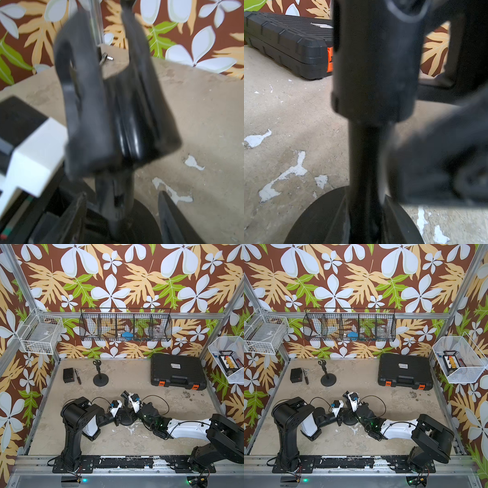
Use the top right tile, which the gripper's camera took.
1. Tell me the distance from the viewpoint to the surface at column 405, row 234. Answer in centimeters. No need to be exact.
about 7 cm
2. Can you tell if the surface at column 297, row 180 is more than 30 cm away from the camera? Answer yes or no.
no
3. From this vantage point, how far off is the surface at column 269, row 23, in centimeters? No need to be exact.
about 34 cm
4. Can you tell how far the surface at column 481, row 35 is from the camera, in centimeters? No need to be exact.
about 8 cm
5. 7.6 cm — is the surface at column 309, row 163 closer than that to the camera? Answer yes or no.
no
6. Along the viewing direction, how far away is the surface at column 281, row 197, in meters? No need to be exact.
about 0.15 m
